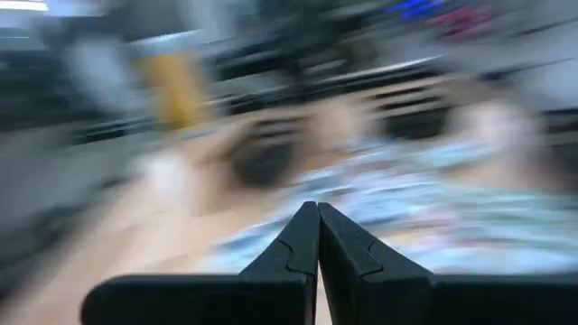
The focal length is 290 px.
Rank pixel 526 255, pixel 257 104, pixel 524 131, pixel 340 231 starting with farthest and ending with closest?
pixel 257 104, pixel 524 131, pixel 526 255, pixel 340 231

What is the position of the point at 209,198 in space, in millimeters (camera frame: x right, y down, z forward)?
(-116, 50, 420)

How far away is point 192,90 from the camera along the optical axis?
63.9 cm

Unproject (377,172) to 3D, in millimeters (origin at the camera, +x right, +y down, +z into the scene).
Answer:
(123, 13, 406)

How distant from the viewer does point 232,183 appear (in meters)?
0.444

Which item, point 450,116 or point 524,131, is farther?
point 450,116

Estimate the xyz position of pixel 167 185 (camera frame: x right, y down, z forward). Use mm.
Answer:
(-198, 36, 473)

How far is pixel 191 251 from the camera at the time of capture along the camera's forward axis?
334mm

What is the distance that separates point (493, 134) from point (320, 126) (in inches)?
11.27

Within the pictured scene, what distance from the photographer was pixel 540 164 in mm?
364

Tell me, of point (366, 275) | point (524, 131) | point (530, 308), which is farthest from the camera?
point (524, 131)

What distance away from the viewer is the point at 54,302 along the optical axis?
299 mm

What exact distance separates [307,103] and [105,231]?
49.1 cm

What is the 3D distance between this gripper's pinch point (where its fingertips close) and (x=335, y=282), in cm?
3.4

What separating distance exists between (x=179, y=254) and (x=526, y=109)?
590mm

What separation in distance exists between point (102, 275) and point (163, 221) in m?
0.093

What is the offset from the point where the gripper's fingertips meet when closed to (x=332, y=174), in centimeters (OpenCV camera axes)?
(5.2, -0.2, 31.3)

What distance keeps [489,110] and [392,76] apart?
30.5cm

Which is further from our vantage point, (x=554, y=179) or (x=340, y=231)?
(x=554, y=179)

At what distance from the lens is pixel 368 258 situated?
0.211ft

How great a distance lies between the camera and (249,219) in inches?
14.28

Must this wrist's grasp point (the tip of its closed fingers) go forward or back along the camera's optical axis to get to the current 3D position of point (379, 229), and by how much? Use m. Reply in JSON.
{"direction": "forward", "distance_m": 0.206}

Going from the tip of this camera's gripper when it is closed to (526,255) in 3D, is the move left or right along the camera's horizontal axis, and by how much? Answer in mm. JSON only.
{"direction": "right", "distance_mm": 200}

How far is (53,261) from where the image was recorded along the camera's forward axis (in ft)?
1.175

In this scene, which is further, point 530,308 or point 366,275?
point 366,275

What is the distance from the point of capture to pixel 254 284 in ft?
0.113

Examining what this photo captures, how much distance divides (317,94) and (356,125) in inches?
9.28
